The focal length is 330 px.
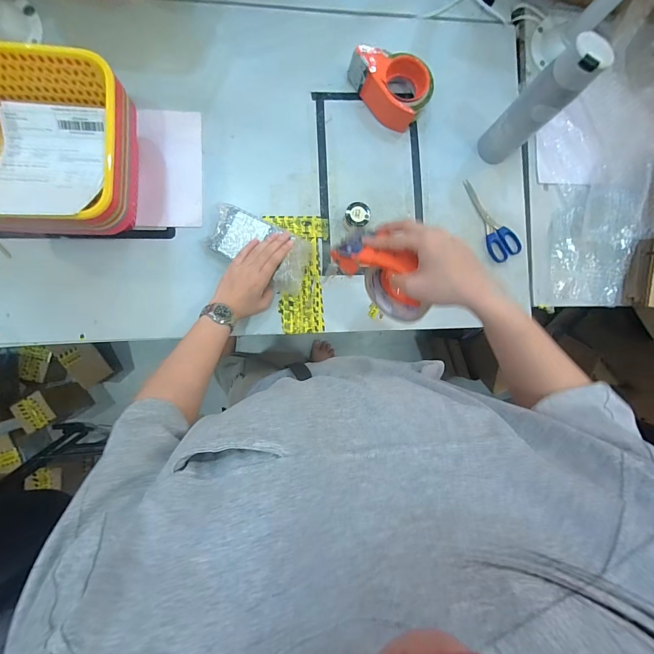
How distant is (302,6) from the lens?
63.2cm

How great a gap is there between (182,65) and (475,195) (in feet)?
1.95

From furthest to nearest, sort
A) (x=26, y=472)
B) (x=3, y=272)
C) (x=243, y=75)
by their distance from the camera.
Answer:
(x=26, y=472), (x=243, y=75), (x=3, y=272)

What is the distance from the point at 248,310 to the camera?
53.0 centimetres

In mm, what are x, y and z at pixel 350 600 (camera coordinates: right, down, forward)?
(11, 126, 152)

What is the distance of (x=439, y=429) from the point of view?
0.24 metres

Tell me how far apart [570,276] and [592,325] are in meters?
0.86

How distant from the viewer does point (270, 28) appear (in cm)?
61.9

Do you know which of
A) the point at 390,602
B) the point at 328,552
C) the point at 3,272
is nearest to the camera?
the point at 390,602

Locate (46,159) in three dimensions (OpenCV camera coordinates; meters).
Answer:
(-0.411, -0.245, 0.483)

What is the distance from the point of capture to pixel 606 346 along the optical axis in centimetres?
126.9

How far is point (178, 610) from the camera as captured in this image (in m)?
0.17

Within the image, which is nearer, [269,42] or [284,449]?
[284,449]

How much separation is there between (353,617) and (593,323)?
1.53 metres

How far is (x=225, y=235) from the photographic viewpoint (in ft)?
1.79

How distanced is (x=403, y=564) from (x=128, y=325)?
57.7cm

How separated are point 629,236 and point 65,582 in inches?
35.05

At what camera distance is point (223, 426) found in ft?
0.89

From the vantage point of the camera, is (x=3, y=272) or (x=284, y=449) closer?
(x=284, y=449)

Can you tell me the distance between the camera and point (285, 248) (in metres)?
0.53

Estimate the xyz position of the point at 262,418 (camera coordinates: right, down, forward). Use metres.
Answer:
(-0.053, 0.075, 0.270)

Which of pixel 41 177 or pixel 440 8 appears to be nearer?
pixel 41 177

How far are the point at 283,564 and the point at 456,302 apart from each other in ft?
0.89
